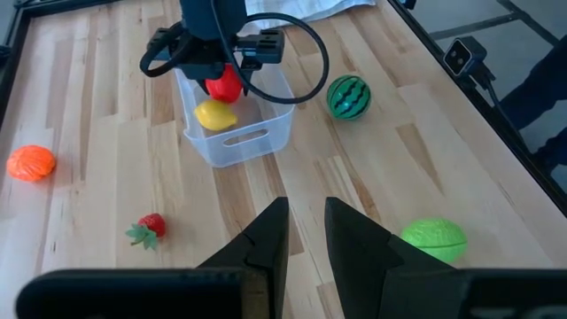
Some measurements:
If the image is cropped to the columns between its right edge and the striped green watermelon's center, is the yellow lemon's center inside the crop?
=> No
Would a gripper entering from the right border of the photo reach the strawberry at x=148, y=230 sooner than one entering from the left border?
=> No
Viewed from the camera, which direction does the striped green watermelon move if it trades places with the yellow lemon: right or left?
=> Left
